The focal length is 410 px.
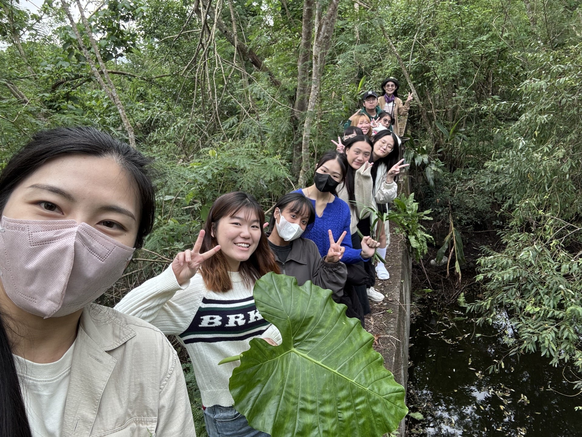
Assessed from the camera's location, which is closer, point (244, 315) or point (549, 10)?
point (244, 315)

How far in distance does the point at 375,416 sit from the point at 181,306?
2.49ft

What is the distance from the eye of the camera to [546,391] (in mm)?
4449

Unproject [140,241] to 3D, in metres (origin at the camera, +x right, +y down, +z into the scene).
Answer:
(-0.40, 0.06, 1.07)

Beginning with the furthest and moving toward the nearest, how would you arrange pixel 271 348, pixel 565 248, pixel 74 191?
pixel 565 248, pixel 271 348, pixel 74 191

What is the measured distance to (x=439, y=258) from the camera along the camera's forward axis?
6281 millimetres

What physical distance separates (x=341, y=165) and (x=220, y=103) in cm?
255

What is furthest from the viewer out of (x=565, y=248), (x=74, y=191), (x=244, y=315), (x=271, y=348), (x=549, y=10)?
(x=549, y=10)

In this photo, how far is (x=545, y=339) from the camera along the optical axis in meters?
3.32

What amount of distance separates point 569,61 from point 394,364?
356 cm

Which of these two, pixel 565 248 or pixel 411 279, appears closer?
pixel 565 248

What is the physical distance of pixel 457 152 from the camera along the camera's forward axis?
7156 mm

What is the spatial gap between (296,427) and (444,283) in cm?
568

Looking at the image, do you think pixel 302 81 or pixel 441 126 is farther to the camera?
pixel 441 126

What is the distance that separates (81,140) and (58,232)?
21cm

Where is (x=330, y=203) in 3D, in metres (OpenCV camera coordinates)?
(0.26, -0.10, 2.68)

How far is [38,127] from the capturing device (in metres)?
2.79

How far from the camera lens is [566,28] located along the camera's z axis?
231 inches

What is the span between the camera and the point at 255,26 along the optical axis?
5.38 metres

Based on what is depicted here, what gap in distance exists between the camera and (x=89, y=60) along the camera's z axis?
3.11 meters

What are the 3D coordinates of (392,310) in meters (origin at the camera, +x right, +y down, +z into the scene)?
(0.96, 0.87, 3.81)

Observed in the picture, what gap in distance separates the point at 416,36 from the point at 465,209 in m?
3.10

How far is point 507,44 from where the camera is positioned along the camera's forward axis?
6.61 metres
